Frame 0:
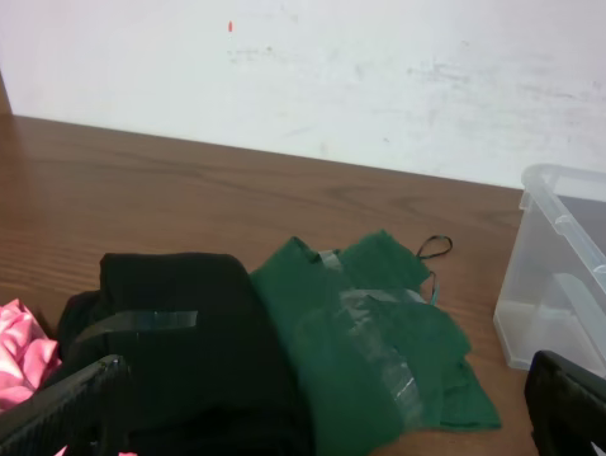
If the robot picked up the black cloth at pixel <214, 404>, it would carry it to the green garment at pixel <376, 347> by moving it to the right in the frame.
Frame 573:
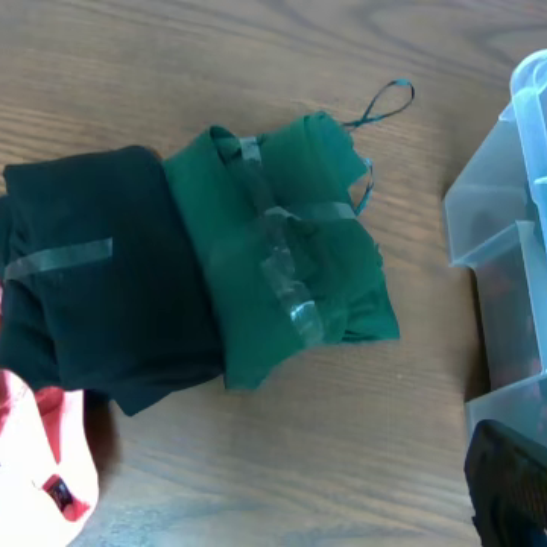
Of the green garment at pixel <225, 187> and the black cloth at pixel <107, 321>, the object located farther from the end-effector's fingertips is the green garment.
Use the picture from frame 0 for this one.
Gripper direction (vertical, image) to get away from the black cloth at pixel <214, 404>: up.
